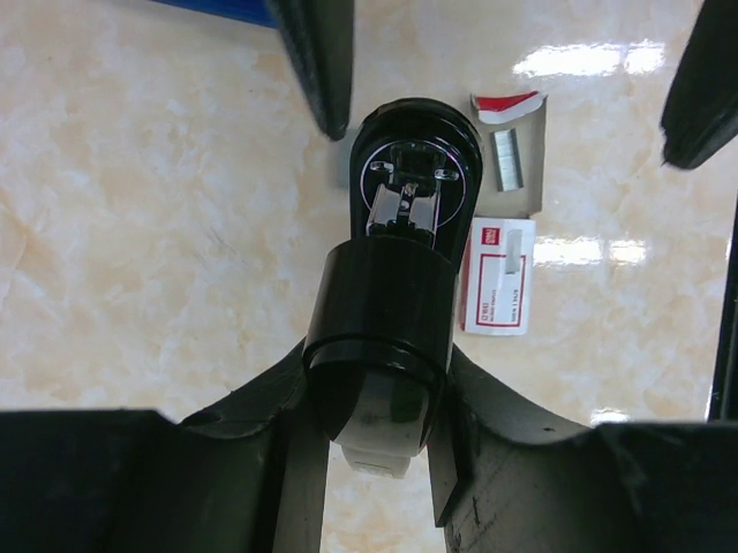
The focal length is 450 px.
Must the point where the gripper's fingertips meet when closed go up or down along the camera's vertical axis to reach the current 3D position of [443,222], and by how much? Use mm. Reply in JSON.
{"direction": "up", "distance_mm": 34}

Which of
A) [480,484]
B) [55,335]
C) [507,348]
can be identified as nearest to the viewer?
[480,484]

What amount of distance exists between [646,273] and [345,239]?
0.607 ft

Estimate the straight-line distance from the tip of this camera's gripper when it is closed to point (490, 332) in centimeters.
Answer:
13.7

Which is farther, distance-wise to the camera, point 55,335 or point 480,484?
point 55,335

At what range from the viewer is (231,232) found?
0.289 metres

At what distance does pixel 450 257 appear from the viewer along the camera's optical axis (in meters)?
0.132

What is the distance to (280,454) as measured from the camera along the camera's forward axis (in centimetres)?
7.2

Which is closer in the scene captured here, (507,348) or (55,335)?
(507,348)

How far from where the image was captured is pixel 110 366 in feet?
1.020

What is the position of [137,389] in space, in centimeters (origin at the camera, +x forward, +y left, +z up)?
(31.2, 16.5, -7.9)

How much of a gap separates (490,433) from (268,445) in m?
0.031

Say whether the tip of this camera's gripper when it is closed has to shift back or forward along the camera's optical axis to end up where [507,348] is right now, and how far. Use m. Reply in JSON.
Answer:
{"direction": "forward", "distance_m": 0.136}

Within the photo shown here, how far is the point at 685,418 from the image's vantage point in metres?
0.282

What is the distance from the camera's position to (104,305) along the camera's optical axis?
30.4cm

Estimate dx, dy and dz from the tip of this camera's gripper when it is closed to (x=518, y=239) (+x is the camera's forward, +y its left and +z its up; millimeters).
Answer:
(109, -81, 41)

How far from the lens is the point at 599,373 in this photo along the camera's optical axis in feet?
0.927

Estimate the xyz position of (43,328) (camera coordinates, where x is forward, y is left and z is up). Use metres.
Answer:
(0.311, 0.231, -0.036)

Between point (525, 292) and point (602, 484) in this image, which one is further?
point (525, 292)

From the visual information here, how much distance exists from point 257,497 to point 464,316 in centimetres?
22.5

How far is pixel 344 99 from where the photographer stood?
0.099 metres

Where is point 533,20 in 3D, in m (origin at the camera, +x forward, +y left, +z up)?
(0.255, -0.091, 0.147)

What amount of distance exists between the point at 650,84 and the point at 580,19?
55mm

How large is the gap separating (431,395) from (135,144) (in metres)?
0.282

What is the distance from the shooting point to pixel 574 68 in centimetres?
25.7

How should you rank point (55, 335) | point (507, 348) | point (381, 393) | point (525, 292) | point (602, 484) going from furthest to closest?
point (55, 335)
point (507, 348)
point (525, 292)
point (381, 393)
point (602, 484)

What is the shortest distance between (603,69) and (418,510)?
0.302 m
